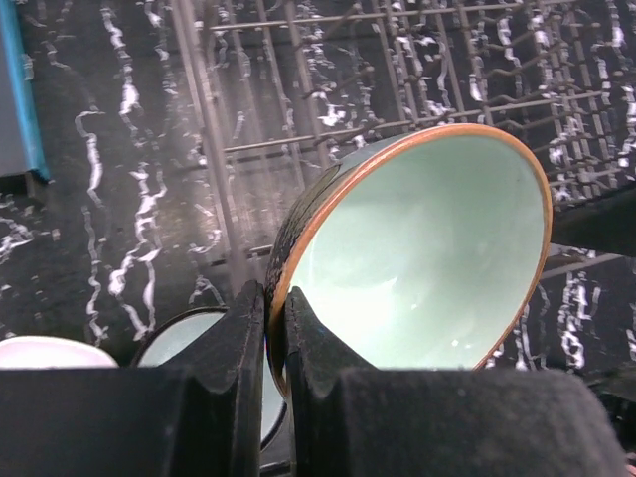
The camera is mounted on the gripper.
- which nearer the spot at pixel column 100, row 133 vs the spot at pixel column 347, row 98: The spot at pixel column 100, row 133.
- the spot at pixel column 410, row 32 camera distance: 48 cm.
- the spot at pixel column 99, row 353/the spot at pixel column 430, row 88 farther from lens: The spot at pixel column 430, row 88.
- Euclidean distance the spot at pixel column 367, row 336 to the spot at pixel column 99, row 353: 22 cm.
- measured depth of the spot at pixel column 367, row 336: 19 cm.
- the spot at pixel column 22, row 262 z distance from camera: 33 cm.
